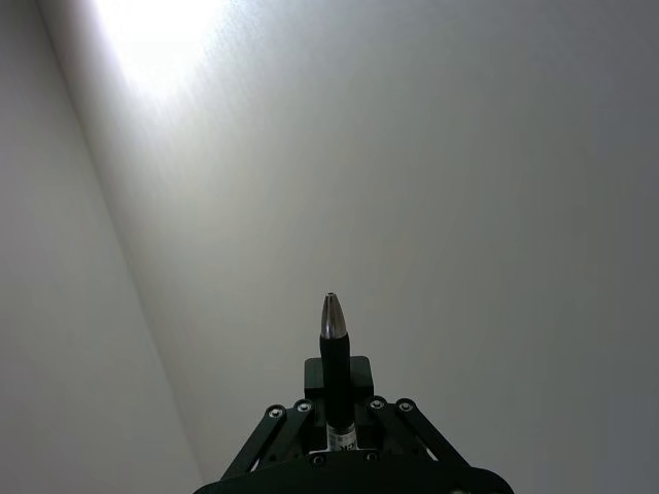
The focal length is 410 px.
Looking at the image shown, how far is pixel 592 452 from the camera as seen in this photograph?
273 millimetres

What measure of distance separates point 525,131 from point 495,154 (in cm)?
2.6

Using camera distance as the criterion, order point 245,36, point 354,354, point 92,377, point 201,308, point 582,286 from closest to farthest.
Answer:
1. point 582,286
2. point 354,354
3. point 245,36
4. point 201,308
5. point 92,377

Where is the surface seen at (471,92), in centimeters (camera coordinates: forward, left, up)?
(31.0, -11.1, 12.0)

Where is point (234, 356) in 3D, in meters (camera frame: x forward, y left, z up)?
(0.626, 0.144, -0.169)

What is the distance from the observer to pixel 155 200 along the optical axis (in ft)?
2.425

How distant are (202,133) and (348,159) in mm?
289

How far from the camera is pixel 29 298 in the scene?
74.6cm

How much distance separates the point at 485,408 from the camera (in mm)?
327

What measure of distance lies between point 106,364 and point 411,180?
727mm

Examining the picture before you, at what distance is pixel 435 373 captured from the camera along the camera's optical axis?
1.178 ft

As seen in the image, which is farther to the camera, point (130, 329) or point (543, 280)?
point (130, 329)

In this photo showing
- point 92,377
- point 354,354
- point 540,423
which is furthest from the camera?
point 92,377

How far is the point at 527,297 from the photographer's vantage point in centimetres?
29.4

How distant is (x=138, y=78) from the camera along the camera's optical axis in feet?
2.292

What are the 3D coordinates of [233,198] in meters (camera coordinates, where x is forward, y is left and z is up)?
(0.562, 0.130, 0.068)

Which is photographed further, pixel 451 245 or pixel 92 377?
pixel 92 377

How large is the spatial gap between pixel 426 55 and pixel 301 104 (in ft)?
0.508

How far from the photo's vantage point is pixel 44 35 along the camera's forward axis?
2.959 ft

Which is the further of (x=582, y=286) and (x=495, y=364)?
(x=495, y=364)

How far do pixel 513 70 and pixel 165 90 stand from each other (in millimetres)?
546

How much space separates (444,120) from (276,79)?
222mm

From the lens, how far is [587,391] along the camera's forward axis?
26.9cm
